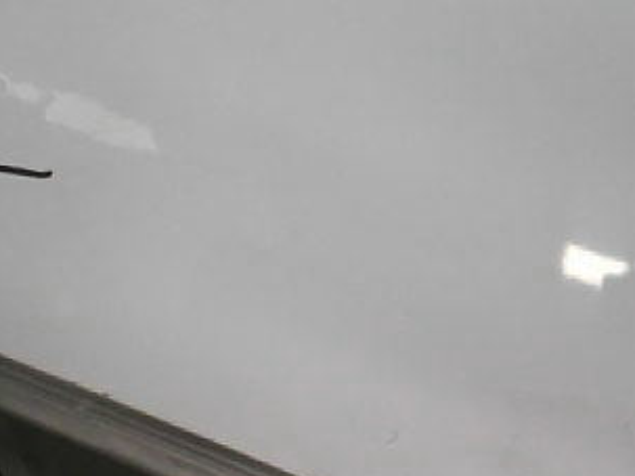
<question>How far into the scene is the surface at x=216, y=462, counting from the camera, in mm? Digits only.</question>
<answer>350</answer>
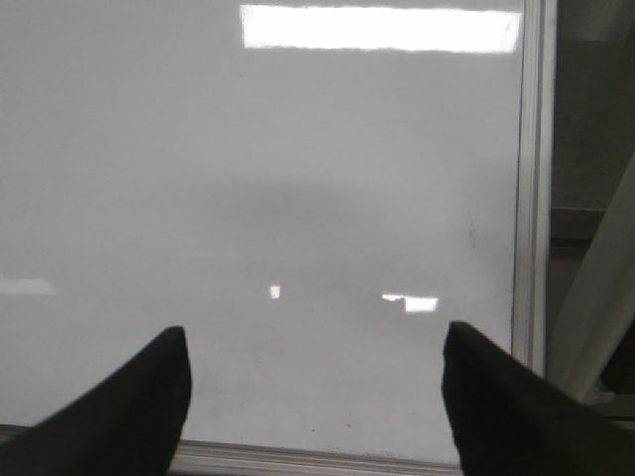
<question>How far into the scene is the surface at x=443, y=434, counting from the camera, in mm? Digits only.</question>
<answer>297</answer>
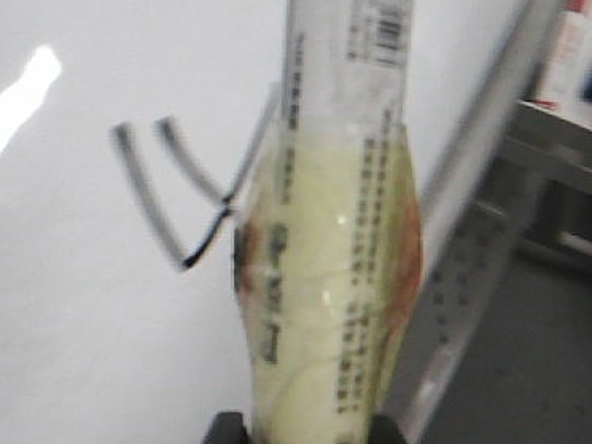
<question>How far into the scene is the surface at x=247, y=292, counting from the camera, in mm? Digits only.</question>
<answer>106</answer>
